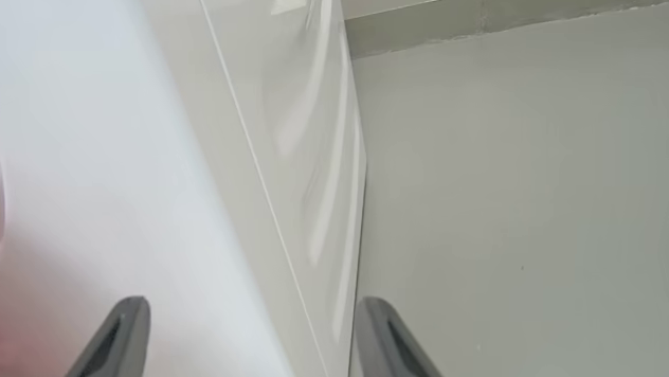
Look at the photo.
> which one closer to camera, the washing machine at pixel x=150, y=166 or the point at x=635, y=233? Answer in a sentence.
I'd say the washing machine at pixel x=150, y=166.
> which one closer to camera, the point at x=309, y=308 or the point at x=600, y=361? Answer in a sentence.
I'd say the point at x=309, y=308.
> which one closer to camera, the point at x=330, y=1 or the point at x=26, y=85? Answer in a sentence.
I'd say the point at x=26, y=85.
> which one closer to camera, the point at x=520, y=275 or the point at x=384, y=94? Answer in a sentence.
I'd say the point at x=520, y=275.
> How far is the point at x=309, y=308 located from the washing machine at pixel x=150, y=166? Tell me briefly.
Estimated: 181 mm.
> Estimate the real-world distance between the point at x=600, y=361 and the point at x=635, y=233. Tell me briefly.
Around 172 mm, point to point.
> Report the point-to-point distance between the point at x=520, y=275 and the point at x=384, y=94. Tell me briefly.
About 443 mm.
